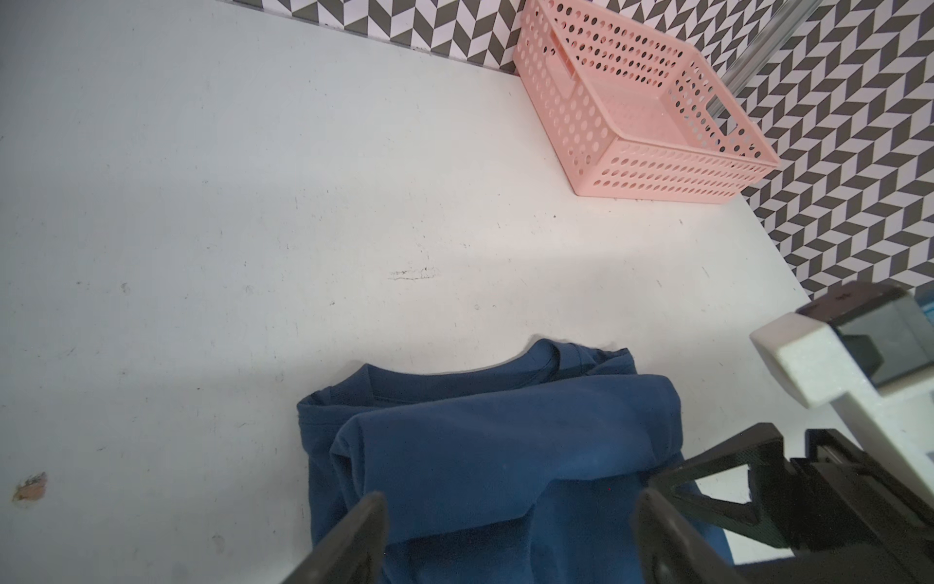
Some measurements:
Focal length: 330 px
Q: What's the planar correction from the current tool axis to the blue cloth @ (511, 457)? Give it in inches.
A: 0.5 to the right, 2.3 down
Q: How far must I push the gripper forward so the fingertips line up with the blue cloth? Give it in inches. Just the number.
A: 2.4
